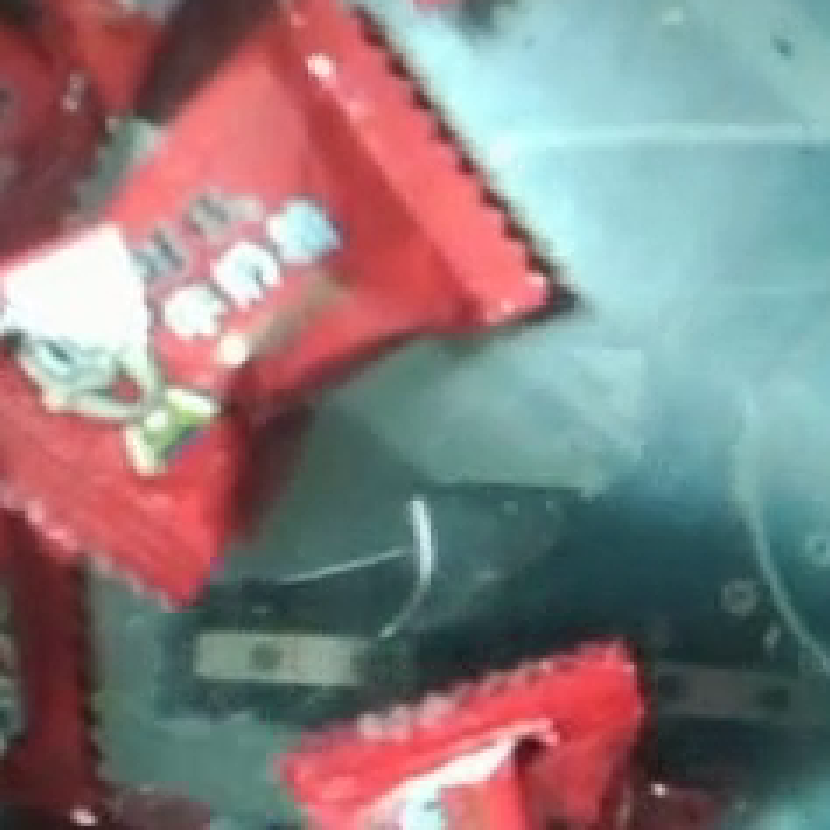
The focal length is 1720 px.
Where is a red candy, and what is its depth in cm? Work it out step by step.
Location: (302, 225)
Opposite edges: (7, 492), (440, 130)
Apparent span = √((440 - 7)² + (492 - 130)²) = 564 px
Physical span ≈ 4.3 cm
Distance = focal length · physical span / apparent span = 1720 · 4.3 / 564 = 13.1 cm
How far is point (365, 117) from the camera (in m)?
0.131
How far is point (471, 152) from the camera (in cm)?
13.6
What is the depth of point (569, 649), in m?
0.141
